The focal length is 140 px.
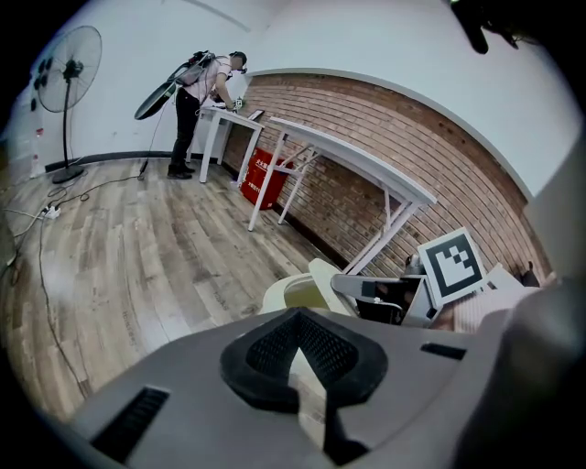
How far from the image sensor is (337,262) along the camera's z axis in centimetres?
115.8

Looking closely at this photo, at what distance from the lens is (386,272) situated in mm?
937

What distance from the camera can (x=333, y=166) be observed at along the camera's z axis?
101.3 cm

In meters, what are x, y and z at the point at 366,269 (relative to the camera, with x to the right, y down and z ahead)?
(0.582, 0.273, 1.029)

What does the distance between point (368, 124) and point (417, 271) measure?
3.812 feet

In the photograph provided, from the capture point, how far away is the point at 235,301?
22.44 inches

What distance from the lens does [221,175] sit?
1596 mm

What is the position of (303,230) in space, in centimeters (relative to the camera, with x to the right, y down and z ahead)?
(8.2, -5.4, 129.3)

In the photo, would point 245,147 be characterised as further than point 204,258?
Yes

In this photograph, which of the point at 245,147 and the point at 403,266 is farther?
the point at 245,147

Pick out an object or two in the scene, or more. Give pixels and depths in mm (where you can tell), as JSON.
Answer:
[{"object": "fan", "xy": [70, 63]}, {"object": "brick wall", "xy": [366, 183], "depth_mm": 906}, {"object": "table", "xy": [240, 119], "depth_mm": 1065}, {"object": "lid", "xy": [325, 277]}]

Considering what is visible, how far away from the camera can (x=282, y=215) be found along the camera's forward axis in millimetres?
1224

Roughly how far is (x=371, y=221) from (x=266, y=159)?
3.346ft

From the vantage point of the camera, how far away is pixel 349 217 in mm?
1037

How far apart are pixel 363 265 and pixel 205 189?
1.468m

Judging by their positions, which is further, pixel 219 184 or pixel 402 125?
pixel 219 184

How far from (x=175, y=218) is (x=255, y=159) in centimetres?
89.1

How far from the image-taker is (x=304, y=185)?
1201mm
